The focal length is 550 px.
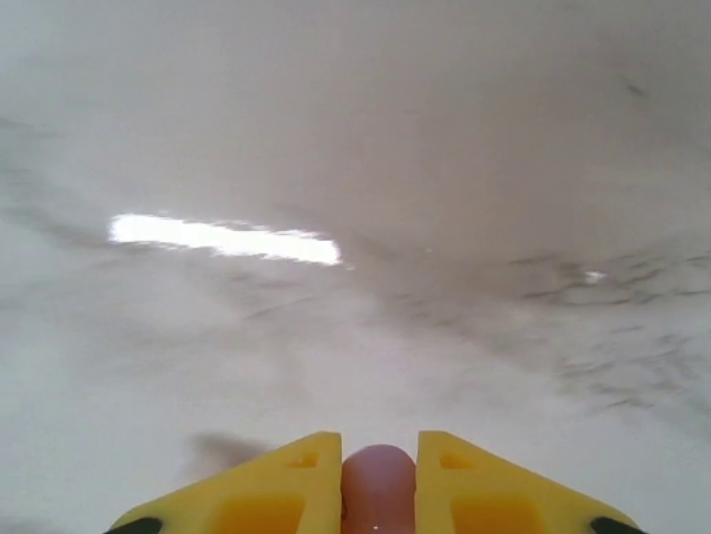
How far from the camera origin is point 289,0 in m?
0.090

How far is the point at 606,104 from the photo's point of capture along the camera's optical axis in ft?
0.293

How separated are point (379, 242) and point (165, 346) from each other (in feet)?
0.199

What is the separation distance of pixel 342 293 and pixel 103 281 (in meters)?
0.056

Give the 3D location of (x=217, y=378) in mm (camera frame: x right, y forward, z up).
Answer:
(-34, 136, -27)

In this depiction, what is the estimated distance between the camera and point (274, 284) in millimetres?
119

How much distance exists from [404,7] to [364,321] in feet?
0.208

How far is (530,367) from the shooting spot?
119 millimetres

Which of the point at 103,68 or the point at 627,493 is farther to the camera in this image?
the point at 627,493

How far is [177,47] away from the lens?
0.097m

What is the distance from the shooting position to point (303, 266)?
116mm

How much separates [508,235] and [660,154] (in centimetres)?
3.0

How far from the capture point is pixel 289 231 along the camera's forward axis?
0.367 feet

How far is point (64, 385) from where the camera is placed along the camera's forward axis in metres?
0.146

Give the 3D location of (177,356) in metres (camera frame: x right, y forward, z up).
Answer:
(-0.043, 0.134, -0.022)

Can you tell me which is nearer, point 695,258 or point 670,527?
point 695,258

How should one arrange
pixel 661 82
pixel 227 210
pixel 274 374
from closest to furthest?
1. pixel 661 82
2. pixel 227 210
3. pixel 274 374

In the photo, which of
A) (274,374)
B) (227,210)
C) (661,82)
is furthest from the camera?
(274,374)

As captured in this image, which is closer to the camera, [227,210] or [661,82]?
[661,82]

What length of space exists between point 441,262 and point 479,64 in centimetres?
3.9

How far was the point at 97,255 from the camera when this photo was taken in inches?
4.84

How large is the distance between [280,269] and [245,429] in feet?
0.166

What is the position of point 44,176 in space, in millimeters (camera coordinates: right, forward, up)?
(-65, 115, 19)
